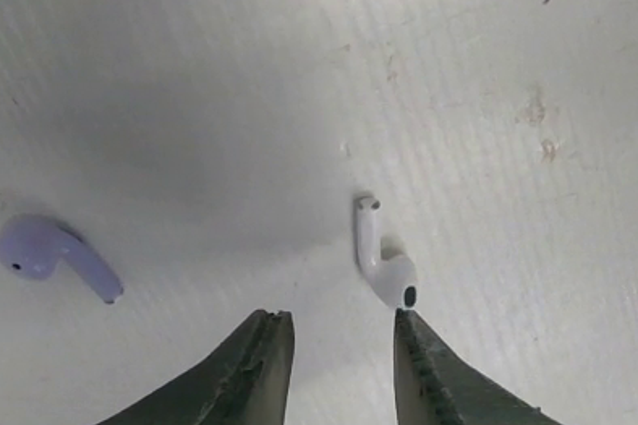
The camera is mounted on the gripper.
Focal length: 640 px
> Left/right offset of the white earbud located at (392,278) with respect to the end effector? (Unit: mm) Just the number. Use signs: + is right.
15
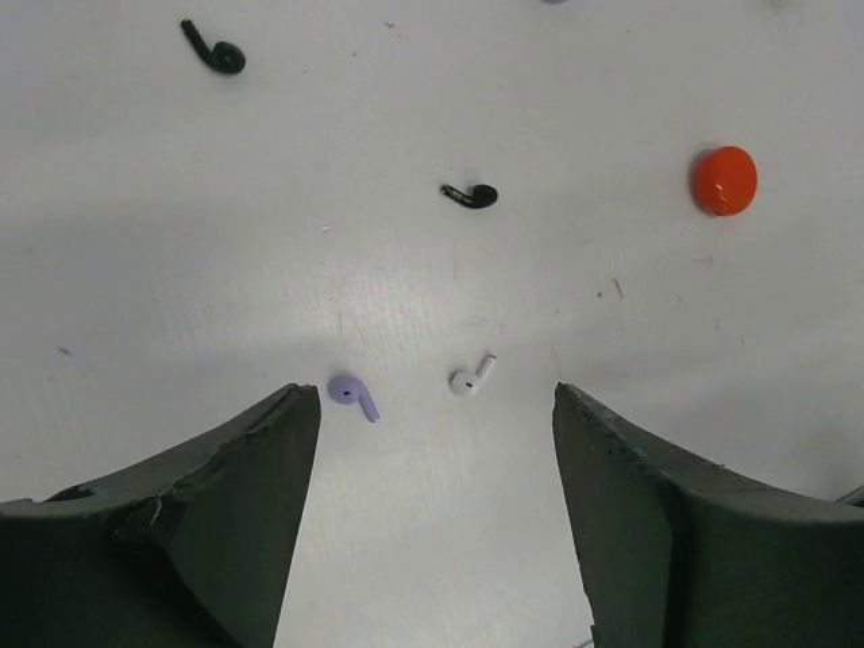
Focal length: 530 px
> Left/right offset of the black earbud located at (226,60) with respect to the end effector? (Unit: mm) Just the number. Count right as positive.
-103
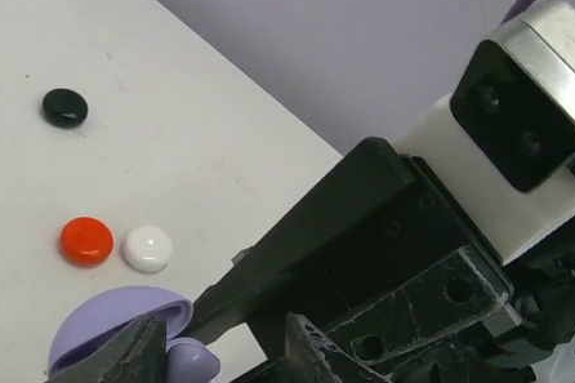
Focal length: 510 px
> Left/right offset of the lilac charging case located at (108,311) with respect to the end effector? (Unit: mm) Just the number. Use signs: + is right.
-33
